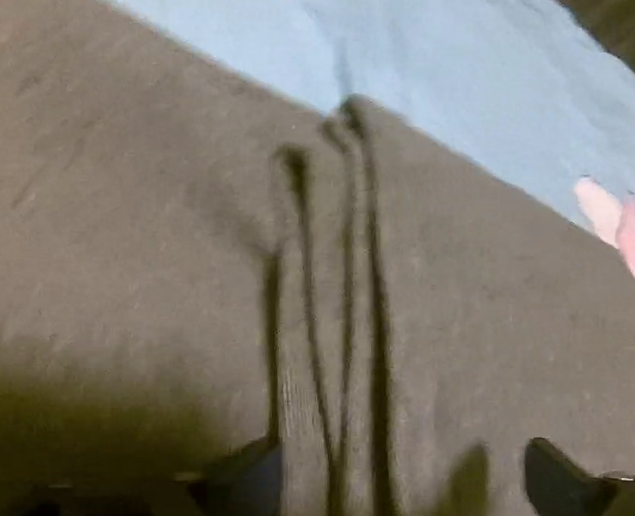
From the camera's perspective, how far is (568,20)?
507 mm

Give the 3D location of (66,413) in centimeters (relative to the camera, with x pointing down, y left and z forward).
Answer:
(3.7, 6.4, 12.8)

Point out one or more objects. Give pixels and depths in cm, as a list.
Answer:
- light blue bed sheet (439, 2): 34.8 cm
- grey pants (61, 191): 15.5 cm

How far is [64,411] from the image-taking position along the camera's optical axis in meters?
0.128

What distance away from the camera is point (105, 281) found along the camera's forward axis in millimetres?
153

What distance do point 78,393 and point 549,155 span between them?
310mm

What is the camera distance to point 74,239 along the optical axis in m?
0.153

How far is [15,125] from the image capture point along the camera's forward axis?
0.497 ft

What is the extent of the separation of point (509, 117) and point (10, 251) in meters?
0.288

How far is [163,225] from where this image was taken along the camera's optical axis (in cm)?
17.1

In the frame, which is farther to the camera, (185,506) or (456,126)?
(456,126)

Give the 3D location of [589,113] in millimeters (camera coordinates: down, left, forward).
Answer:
(-123, -218, 417)

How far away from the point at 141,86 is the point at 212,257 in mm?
66

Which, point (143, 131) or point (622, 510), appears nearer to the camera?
point (622, 510)

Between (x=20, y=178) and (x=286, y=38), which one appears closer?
(x=20, y=178)

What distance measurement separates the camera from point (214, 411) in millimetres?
145

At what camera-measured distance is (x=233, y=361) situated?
155 mm
